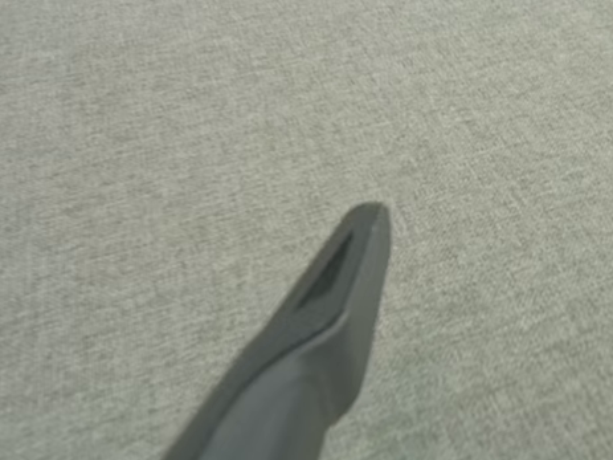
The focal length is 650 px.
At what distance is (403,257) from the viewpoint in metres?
0.144

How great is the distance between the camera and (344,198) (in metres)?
0.159

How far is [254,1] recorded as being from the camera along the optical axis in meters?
0.233

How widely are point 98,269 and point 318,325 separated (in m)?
0.087

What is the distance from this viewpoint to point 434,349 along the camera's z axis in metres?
0.128

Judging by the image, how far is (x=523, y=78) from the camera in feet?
0.589

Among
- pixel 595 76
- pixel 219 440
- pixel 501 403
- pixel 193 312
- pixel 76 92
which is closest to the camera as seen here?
pixel 219 440

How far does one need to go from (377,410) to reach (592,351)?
0.043 m

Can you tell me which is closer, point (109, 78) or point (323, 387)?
point (323, 387)

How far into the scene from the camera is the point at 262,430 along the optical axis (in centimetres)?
7.4

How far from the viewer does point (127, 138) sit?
0.616 ft

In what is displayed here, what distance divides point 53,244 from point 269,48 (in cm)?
8.6

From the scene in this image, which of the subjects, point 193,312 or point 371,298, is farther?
point 193,312

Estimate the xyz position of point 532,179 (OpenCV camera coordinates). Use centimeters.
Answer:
(5.5, -1.2, 15.2)

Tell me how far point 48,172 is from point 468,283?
0.359 ft

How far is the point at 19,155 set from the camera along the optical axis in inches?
7.45

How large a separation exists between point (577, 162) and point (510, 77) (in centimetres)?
4.0

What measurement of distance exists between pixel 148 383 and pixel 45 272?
0.132 ft

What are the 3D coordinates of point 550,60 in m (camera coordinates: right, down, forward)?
(0.073, -0.052, 0.184)

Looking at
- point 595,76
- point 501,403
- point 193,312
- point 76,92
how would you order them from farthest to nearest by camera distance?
point 76,92 → point 595,76 → point 193,312 → point 501,403

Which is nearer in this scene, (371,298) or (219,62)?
(371,298)

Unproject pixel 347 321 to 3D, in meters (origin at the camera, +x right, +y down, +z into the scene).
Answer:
(0.005, 0.011, 0.085)

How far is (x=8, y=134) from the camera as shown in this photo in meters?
0.197
